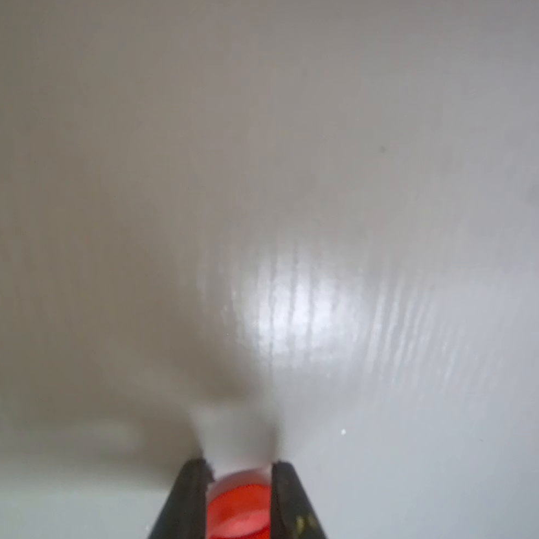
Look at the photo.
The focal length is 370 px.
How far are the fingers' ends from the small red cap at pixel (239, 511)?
8 mm
